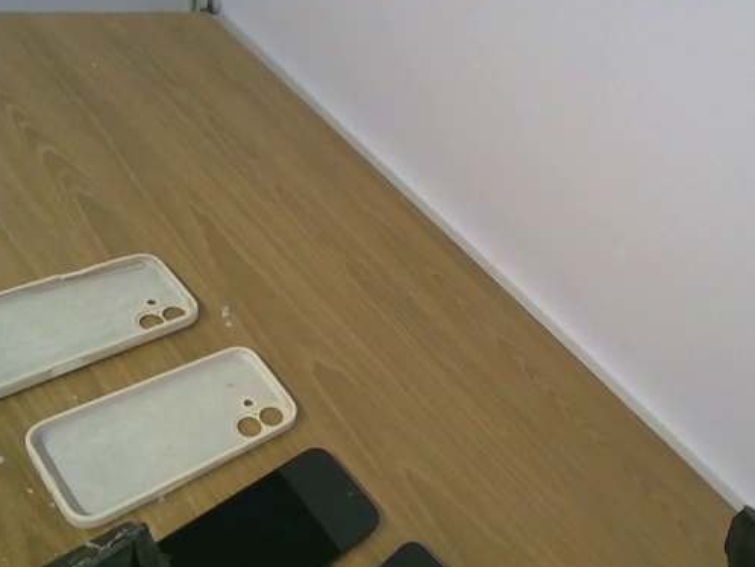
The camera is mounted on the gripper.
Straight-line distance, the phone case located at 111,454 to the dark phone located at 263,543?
Looks like 11cm.

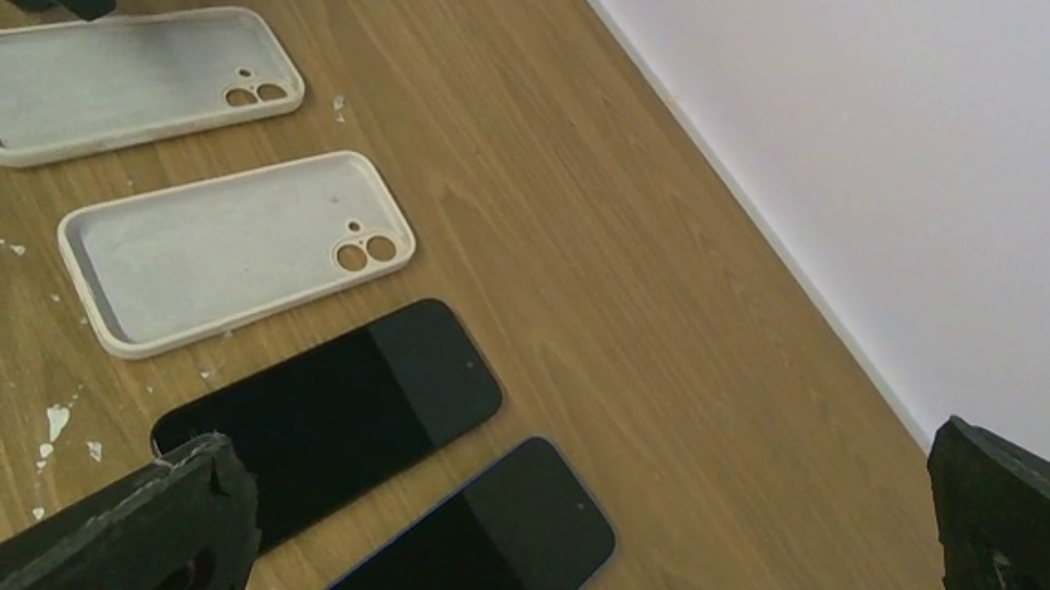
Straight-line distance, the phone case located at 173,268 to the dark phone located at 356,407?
Looks like 11cm.

